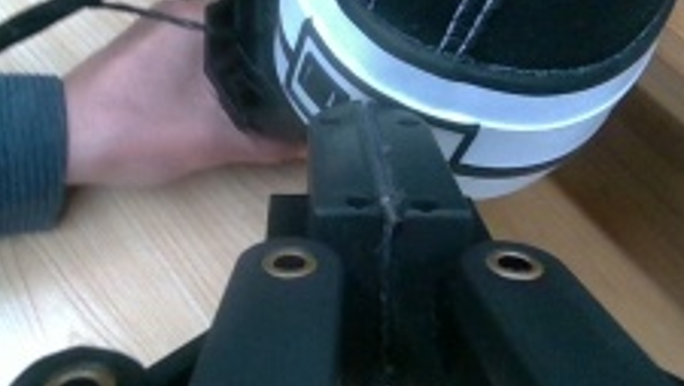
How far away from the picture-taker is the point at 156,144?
28.7 cm

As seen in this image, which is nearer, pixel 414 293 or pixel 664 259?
pixel 414 293

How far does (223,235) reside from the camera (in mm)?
334

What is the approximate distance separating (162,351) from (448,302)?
251mm

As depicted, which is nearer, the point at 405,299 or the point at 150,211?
the point at 405,299

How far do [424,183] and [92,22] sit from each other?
35.2 centimetres

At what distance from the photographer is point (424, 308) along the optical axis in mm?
85

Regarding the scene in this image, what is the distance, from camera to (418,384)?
87 mm

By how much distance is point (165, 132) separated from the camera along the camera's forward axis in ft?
0.939

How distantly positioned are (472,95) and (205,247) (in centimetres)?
20.7

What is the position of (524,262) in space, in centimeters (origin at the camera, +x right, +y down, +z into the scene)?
(2.0, 0.8, 7.7)

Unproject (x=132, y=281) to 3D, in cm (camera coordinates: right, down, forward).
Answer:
(-10.1, 4.2, 31.8)

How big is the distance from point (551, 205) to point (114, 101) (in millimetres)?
230

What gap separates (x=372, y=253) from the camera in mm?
83

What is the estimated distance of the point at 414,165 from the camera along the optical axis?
0.307 ft

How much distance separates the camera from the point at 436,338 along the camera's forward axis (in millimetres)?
86

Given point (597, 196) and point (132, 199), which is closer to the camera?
point (132, 199)

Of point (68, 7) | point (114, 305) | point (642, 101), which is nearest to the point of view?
point (68, 7)

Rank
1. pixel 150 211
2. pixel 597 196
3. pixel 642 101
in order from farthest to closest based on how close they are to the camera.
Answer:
pixel 642 101 → pixel 597 196 → pixel 150 211

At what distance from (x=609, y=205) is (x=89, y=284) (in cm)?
27.1

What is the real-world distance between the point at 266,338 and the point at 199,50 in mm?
240

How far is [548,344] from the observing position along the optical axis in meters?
0.063

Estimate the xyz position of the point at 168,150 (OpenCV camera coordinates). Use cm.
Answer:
(-7.7, -1.9, 28.9)
